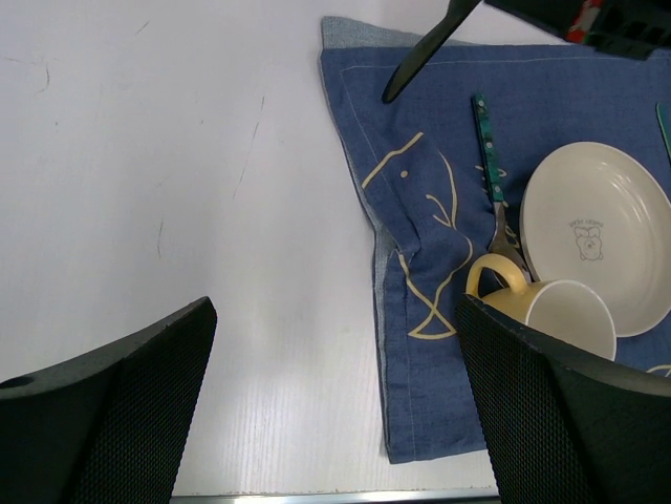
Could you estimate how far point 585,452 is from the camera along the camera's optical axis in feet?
0.24

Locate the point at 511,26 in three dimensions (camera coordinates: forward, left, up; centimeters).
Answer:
(43.8, -18.6, 24.6)

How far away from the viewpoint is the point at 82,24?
1.075ft

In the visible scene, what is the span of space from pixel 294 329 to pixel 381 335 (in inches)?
2.91

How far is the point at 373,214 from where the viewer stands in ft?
1.17

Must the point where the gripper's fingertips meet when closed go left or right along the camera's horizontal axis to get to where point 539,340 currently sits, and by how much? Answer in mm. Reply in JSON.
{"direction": "right", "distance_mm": 51}

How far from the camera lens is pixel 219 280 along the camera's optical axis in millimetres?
323

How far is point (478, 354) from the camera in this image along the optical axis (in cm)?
12.7

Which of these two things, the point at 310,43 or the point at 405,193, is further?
the point at 310,43

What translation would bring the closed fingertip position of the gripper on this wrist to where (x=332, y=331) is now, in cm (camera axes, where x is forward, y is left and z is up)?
(19.0, 0.3, -4.5)

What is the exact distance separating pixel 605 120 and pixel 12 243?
0.57 meters

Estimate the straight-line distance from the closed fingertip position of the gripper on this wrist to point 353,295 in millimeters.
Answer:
200

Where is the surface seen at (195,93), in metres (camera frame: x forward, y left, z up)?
(0.342, 0.121, 0.135)

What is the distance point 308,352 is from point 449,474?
0.524ft

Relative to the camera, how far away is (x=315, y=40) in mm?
378

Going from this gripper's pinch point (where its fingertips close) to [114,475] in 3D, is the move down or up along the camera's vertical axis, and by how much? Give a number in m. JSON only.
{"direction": "down", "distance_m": 0.027}

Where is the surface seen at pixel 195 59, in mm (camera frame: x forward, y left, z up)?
(347, 122, 167)

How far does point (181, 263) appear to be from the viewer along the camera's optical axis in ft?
1.04

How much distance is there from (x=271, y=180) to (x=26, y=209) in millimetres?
181

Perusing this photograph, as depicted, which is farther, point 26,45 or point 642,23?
point 26,45

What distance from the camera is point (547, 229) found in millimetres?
402

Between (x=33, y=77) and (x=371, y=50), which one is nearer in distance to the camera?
(x=33, y=77)

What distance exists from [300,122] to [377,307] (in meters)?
0.17

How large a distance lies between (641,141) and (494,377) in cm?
48.2

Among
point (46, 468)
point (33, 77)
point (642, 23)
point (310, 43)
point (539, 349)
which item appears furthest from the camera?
point (310, 43)

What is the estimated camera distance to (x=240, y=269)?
32.9 centimetres

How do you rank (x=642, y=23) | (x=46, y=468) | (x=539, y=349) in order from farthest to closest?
(x=642, y=23) > (x=539, y=349) > (x=46, y=468)
